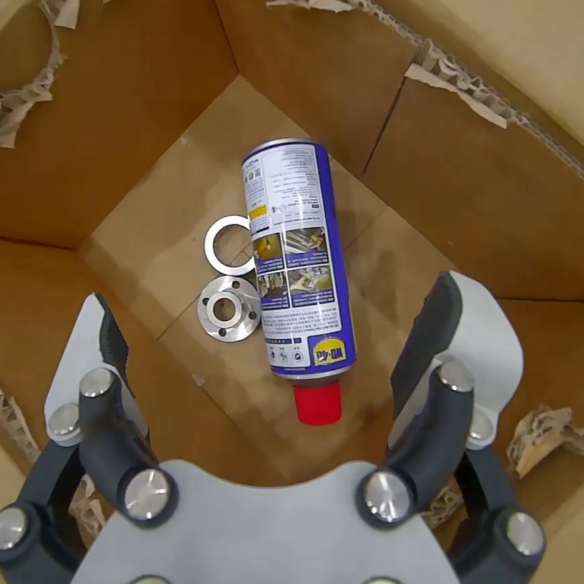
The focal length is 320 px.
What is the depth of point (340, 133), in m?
0.224
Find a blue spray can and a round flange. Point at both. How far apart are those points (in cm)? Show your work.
Blue spray can: pixel (296, 262), depth ≈ 20.3 cm
Round flange: pixel (228, 309), depth ≈ 28.1 cm
Gap in the image plane ≈ 6.7 cm
Depth gap = 28.1 − 20.3 = 7.8 cm
Straight-line distance = √(gap in the image plane² + depth gap²) = √(6.7² + 7.8²) = 10.3 cm
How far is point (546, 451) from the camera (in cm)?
11.7
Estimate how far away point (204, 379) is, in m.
0.279
